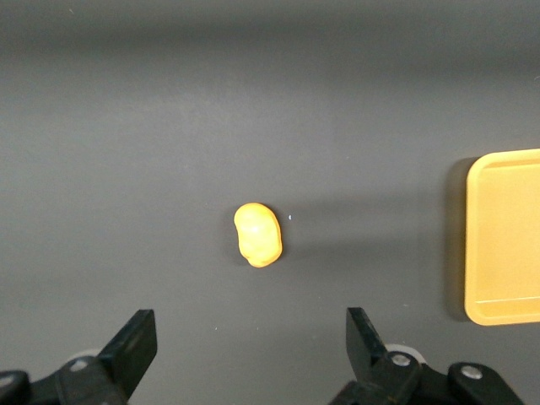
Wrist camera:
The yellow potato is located 28.8 cm from the end effector's fingertips.
